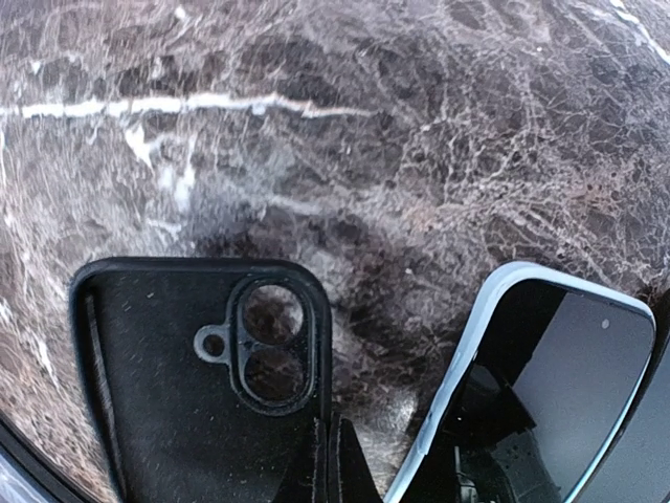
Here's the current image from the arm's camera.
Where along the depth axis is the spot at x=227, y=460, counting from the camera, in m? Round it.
Roughly 0.12 m from the viewpoint.
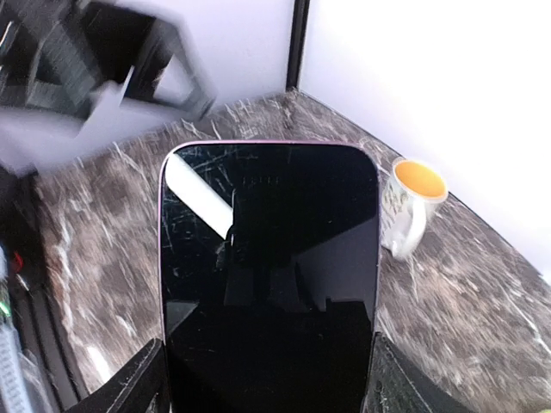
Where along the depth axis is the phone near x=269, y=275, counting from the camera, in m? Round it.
Roughly 0.09 m from the viewpoint.
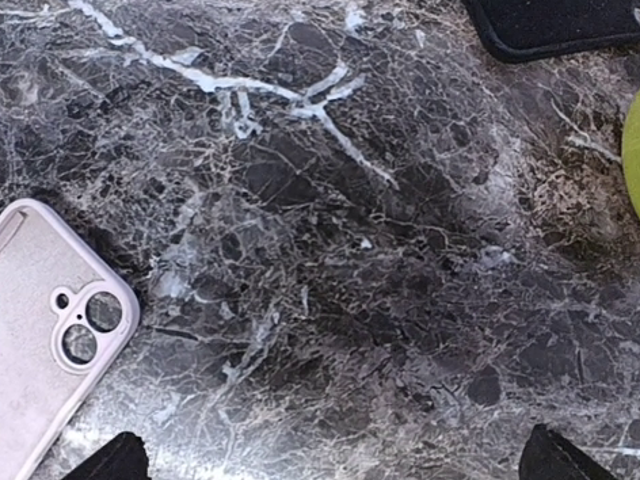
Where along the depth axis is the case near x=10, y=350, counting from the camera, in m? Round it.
Roughly 0.16 m from the viewpoint.
